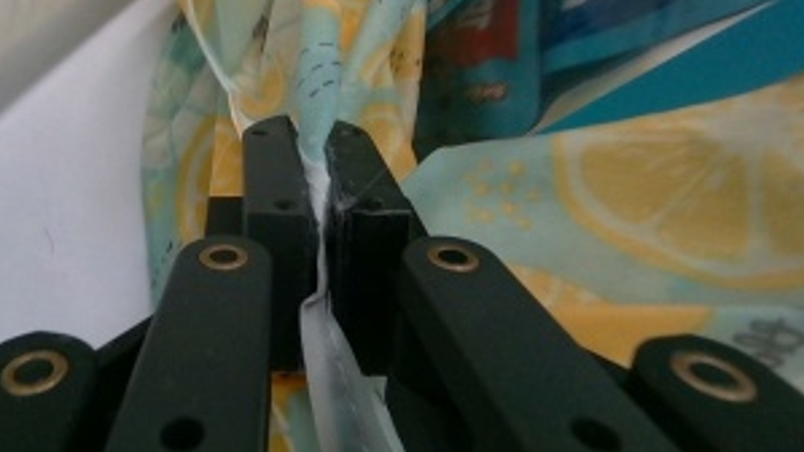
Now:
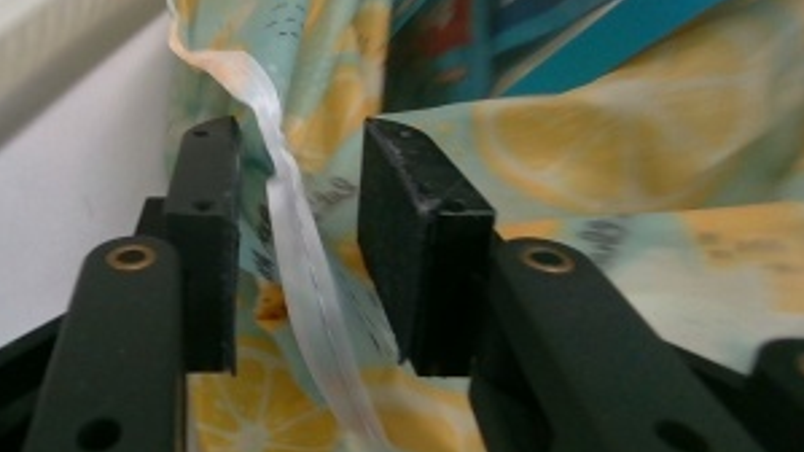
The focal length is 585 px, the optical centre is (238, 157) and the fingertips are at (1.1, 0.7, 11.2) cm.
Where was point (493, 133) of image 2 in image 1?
[579, 176]
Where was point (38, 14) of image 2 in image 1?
out of view
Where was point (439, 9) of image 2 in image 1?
[476, 8]
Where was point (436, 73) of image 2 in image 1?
[466, 88]
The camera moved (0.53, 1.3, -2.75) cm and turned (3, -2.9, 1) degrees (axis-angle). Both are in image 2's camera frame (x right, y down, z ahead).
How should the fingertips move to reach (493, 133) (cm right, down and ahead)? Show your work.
Same point in image 1: (579, 176)
Lens distortion: small
With the camera's turn undone = (579, 176) rotated by (-3, 2.9, -1) degrees = (622, 201)
Shift in x = 622 − 493 = 129 px
Pixels from centre = 622 − 238 = 384 px
Depth = (focal length × move right − pixels from centre × move ahead) / shift = (585 × 0.53 − 384 × (-2.75)) / 129 = (310.05 − (-1056)) / 129 = 1366.05 / 129 = 10.6 cm
Right of the camera = (x − centre x) × depth / focal length = (493 − 238) × 10.6 / 585 = 4.6 cm
Down from the camera = (y − centre y) × depth / focal length = (133 − 157) × 10.6 / 585 = -0.4 cm
From the fingertips = (right, down, depth) − fingertips = (4.6, -0.4, 10.6) − (1.1, 0.7, 11.2) = (3.5, -1.1, -0.6) cm
Between the fingers? maybe
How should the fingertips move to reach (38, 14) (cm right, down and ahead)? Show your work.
Same point in image 1: out of view, so can't triangulate
Depth by eye ≈ 14.9 cm
Right of the camera = (x − centre x) × depth / focal length = (38 − 238) × 14.9 / 585 = -5.1 cm
Down from the camera = (y − centre y) × depth / focal length = (14 − 157) × 14.9 / 585 = -3.6 cm
From the fingertips = (right, down, depth) − fingertips = (-5.1, -3.6, 14.9) − (1.1, 0.7, 11.2) = (-6.2, -4.3, 3.7) cm
Between the fingers? no
